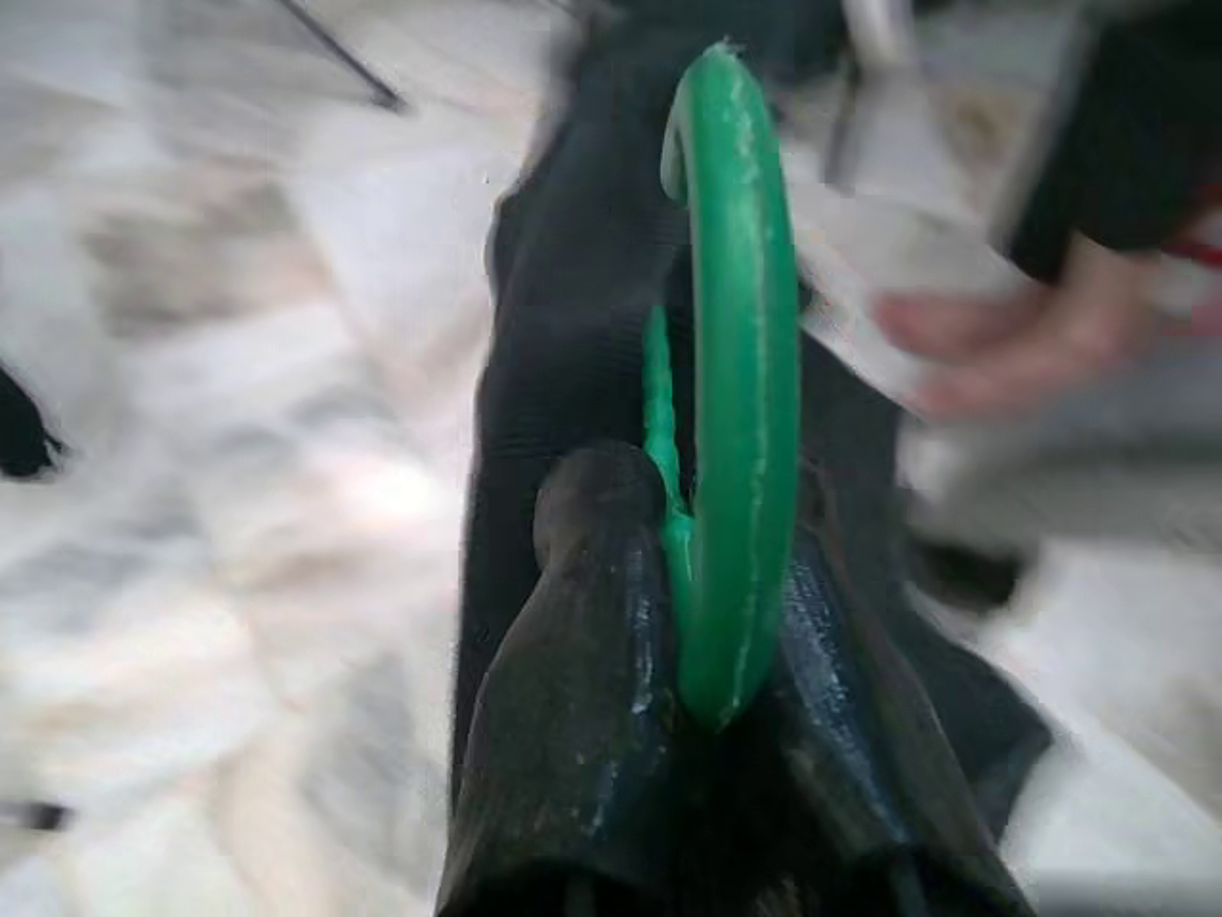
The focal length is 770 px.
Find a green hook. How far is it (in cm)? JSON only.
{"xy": [728, 553], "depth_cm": 5.3}
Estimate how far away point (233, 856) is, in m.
0.78
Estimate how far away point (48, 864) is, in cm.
79.4
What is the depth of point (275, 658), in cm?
84.4
